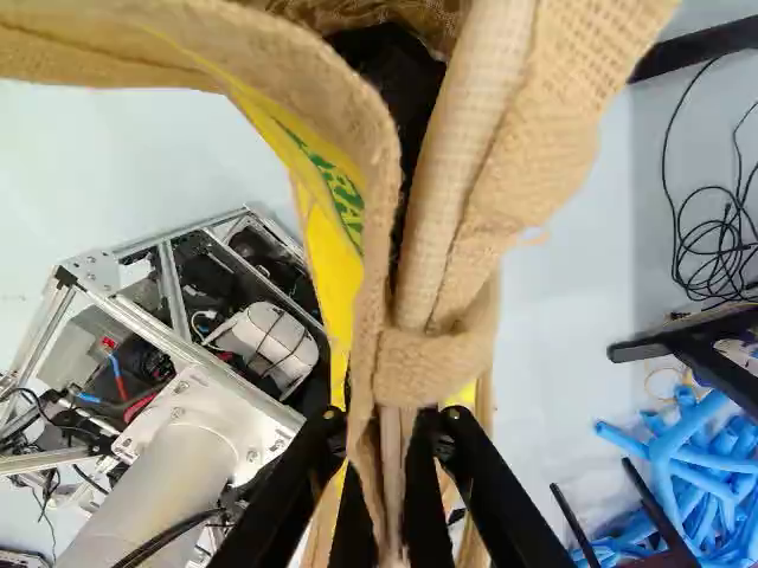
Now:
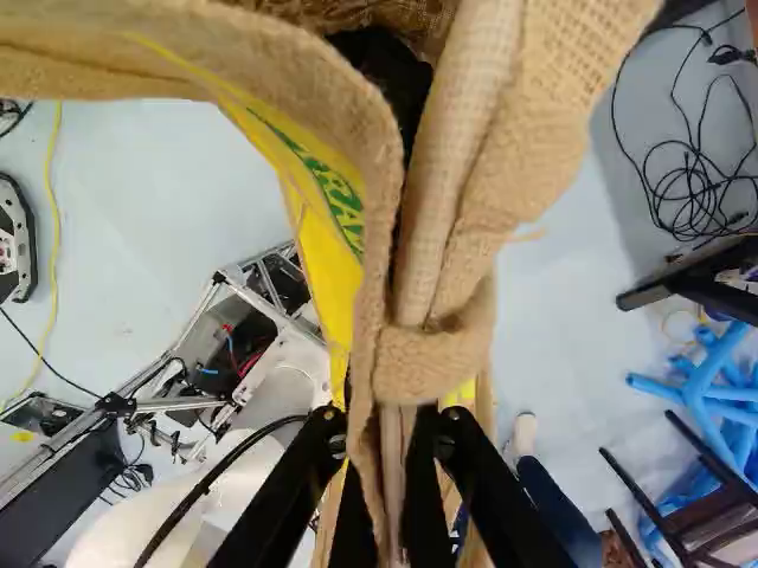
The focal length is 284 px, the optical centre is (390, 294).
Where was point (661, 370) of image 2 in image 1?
[630, 422]
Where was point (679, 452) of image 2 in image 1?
[623, 495]
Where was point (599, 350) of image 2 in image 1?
[576, 396]
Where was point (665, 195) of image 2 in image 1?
[692, 247]
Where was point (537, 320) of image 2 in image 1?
[520, 356]
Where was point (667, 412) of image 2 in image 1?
[624, 459]
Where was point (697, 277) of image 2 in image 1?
[697, 340]
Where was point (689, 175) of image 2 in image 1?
[724, 230]
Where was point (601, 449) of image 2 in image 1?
[552, 484]
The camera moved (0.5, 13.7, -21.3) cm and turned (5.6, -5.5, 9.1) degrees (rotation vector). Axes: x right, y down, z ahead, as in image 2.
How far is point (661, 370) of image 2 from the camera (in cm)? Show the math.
In image 1: (630, 422)
Lens distortion: small
Without the rotation = (630, 422) rotated by (-5.6, 5.5, -9.1) degrees = (717, 423)
Shift in x = 717 - 661 = 56 px
Pixels from centre = 717 - 390 = 327 px
Depth = (focal length · move right - pixels from centre · move ahead) / shift = (284 · 0.5 - 327 · (-21.3)) / 56 = (142 - (-6965.1)) / 56 = 7107.1 / 56 = 126.9 cm
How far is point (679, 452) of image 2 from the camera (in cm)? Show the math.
In image 1: (623, 495)
Lens distortion: too large to triangulate
Depth ≈ 142.3 cm
